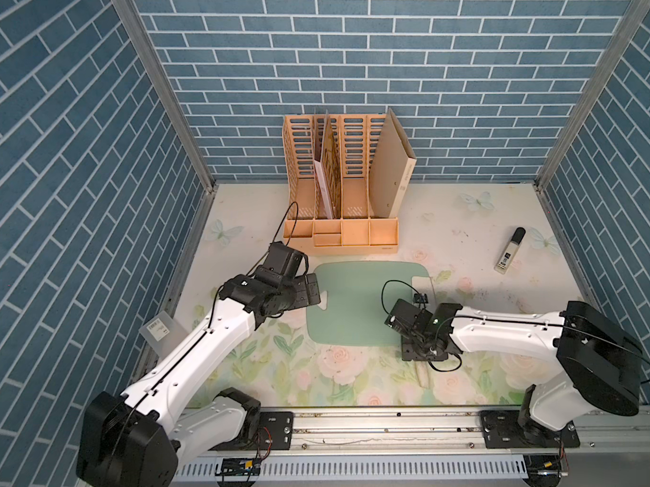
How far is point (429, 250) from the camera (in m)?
1.06
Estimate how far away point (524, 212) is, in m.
1.16
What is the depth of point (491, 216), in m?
1.16
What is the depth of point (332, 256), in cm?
103.4
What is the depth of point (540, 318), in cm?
50.8
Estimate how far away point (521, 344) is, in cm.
50.9
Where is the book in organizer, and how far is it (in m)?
(326, 170), 0.911 m
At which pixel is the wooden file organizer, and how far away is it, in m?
(328, 183), 0.952 m
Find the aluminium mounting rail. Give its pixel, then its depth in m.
(436, 448), 0.742 m
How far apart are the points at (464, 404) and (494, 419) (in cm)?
6.7
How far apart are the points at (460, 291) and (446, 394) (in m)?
0.27
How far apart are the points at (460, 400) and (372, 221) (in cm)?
49.7
